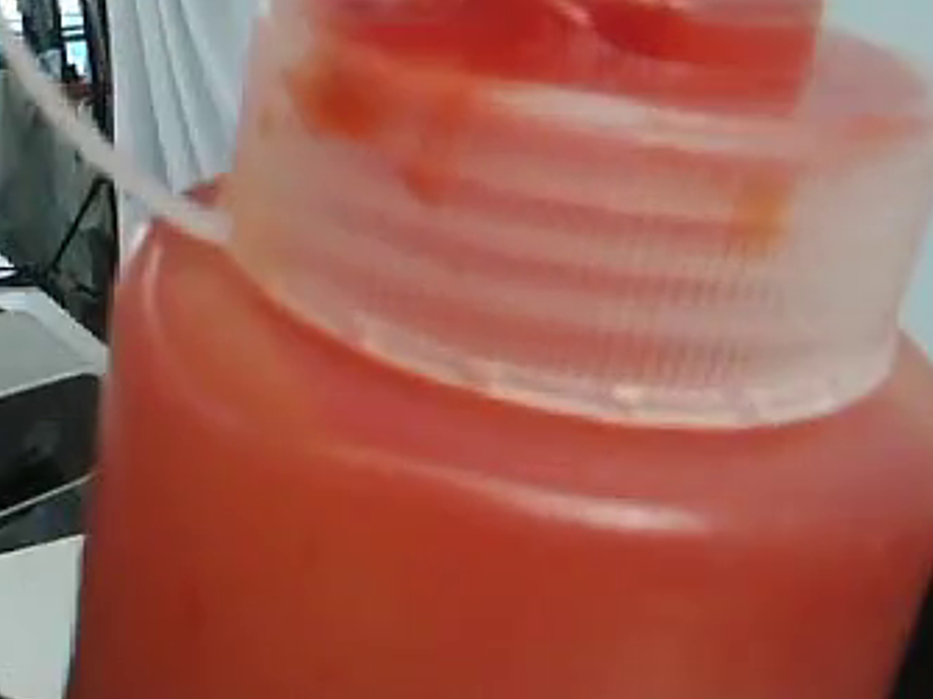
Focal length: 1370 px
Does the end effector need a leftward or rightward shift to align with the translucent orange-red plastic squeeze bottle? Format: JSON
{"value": "right"}

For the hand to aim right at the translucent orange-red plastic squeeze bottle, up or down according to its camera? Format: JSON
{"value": "up"}

